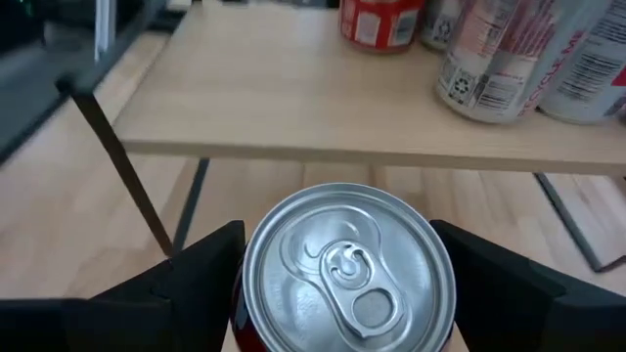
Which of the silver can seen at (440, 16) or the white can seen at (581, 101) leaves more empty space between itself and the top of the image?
the white can
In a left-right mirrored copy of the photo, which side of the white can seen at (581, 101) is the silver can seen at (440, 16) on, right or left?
right
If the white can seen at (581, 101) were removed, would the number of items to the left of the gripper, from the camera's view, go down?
no
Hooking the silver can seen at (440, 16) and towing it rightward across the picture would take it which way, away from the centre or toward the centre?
away from the centre
